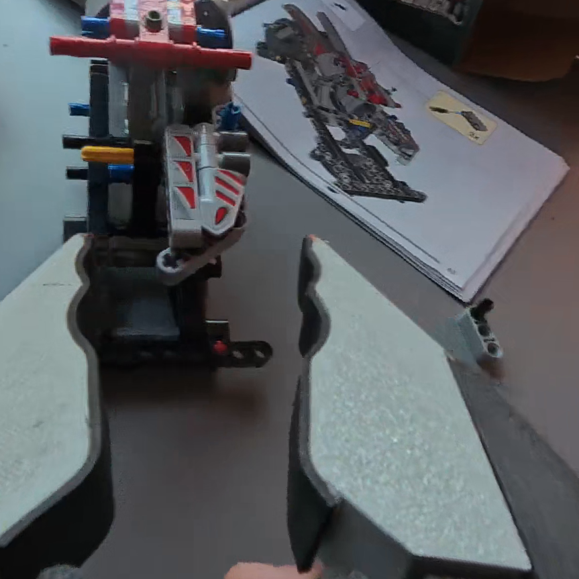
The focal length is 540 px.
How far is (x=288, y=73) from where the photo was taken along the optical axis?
0.932 feet

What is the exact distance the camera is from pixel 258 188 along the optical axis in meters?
0.249

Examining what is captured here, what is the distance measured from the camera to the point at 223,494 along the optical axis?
17.3cm

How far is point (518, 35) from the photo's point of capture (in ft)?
1.209

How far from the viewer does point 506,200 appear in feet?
0.959

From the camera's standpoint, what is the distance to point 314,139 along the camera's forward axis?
0.275 metres

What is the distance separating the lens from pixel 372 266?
245 millimetres

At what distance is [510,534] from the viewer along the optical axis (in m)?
0.071

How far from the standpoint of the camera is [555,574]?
67 mm
